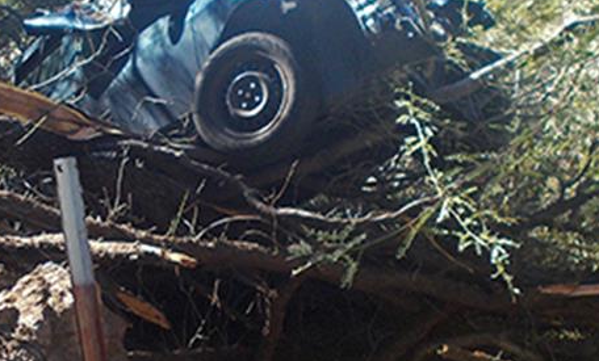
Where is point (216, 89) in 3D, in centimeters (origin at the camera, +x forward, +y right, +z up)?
(797, -49, 53)

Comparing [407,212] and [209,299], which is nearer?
[407,212]

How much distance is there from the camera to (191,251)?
7.71 metres

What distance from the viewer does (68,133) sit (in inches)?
305

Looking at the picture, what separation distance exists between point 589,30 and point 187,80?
305 cm

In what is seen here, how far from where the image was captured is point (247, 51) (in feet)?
25.7

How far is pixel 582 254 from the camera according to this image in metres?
8.07

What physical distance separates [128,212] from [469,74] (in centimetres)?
215

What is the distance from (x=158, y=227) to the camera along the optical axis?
8122 millimetres

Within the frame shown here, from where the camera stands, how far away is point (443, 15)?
317 inches

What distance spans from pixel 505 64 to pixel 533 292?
1.41 meters

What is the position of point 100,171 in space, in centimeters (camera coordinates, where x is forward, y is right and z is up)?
(790, -116, 5)

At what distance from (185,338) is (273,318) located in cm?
91

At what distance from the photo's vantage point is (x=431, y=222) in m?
7.68

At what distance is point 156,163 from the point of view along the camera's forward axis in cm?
799

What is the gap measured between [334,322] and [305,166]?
4.69 feet

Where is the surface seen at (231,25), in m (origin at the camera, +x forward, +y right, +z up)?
(8.09, -0.40, 0.93)

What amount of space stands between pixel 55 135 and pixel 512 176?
257cm

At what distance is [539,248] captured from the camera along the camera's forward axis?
8.07m

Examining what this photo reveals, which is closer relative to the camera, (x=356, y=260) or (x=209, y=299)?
(x=356, y=260)
